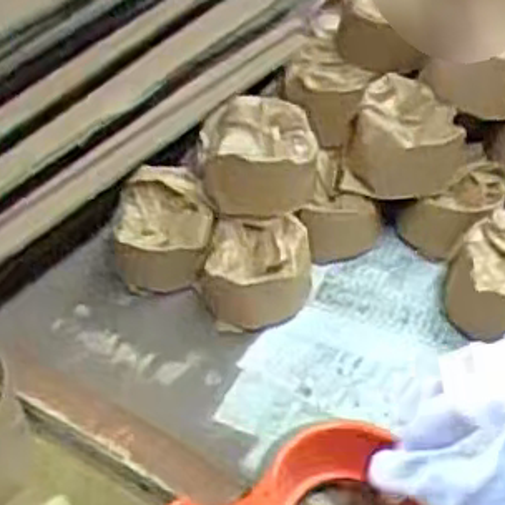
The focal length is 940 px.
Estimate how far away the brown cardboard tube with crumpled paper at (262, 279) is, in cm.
63.9
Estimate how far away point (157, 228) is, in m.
0.64
